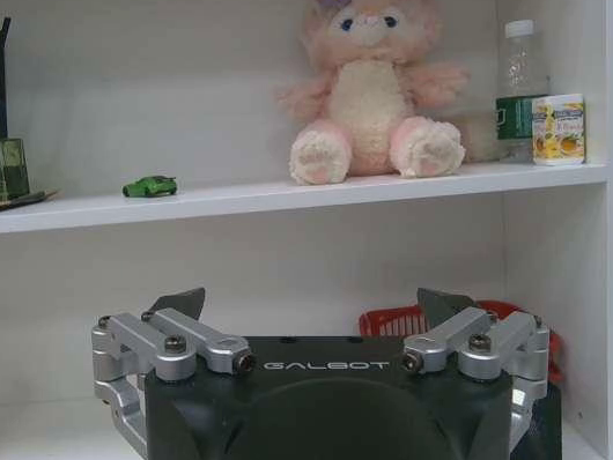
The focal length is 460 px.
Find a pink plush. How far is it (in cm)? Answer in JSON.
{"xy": [368, 38], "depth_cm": 58.2}
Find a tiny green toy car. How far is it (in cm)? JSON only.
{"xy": [152, 186], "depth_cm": 54.1}
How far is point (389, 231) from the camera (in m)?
0.73
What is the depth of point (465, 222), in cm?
73.4
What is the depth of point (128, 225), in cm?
72.8
